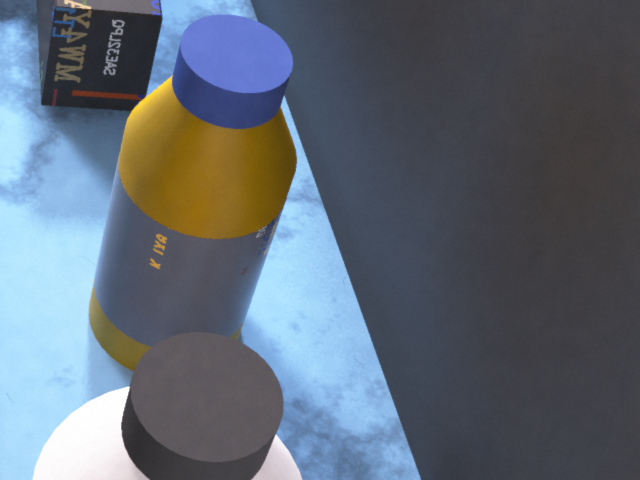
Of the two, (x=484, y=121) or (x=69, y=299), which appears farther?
(x=69, y=299)

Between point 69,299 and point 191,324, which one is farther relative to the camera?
point 69,299

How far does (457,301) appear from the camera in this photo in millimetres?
397

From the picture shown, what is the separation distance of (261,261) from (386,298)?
0.188ft

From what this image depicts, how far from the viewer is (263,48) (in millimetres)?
364

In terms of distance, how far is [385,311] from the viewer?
0.446 metres

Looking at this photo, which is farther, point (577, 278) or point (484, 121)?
point (484, 121)

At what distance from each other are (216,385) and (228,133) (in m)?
0.109

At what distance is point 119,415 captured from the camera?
0.280 m

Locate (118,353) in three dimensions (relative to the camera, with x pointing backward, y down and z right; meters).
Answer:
(-0.424, 0.035, -0.062)

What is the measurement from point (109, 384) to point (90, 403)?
4.67 inches

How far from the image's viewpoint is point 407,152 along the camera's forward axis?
424 millimetres

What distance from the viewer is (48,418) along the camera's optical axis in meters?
0.408

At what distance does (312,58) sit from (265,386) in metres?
0.244

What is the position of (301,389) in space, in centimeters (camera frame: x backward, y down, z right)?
(-43.8, 4.7, -0.6)

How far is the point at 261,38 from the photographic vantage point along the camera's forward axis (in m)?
0.366

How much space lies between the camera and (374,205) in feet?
1.476

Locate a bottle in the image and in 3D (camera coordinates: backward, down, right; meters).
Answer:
(196, 192), at (-0.367, -0.013, -0.033)
